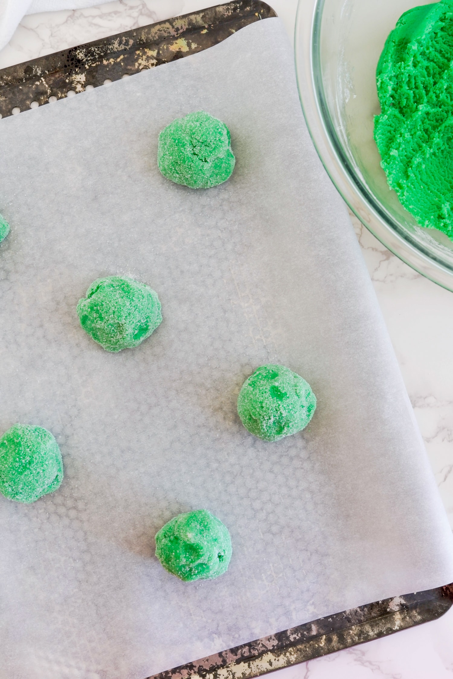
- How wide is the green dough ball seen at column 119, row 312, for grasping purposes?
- around 41 mm
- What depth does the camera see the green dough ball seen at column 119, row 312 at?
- around 374 mm
